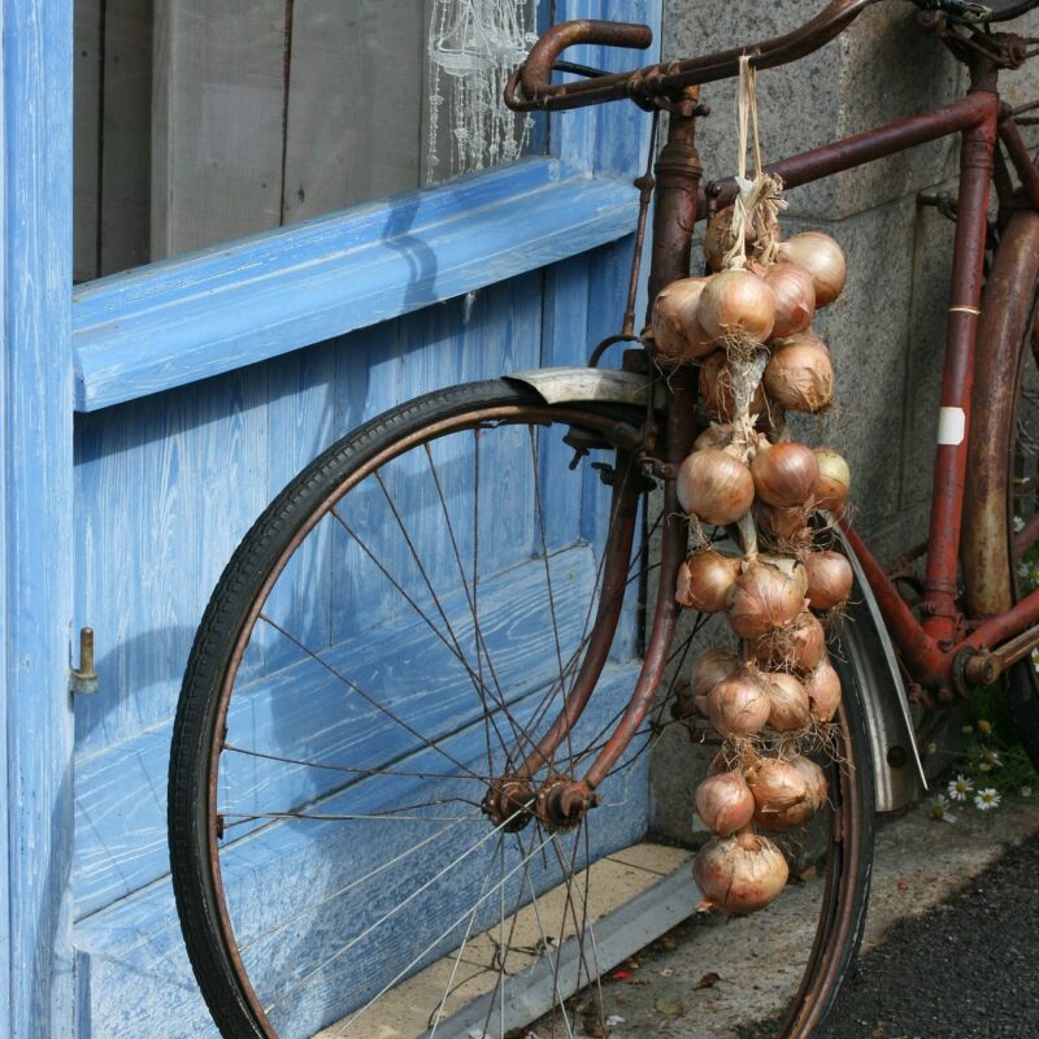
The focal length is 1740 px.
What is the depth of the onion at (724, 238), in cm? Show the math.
Edges: (706, 269), (753, 230)
Real span ≈ 8.4 cm
Span in the image = √((753 − 706)² + (269 − 230)²) = 61 px
Depth = focal length × real span / span in the image = 1740 × 8.4 / 61 = 239.6 cm
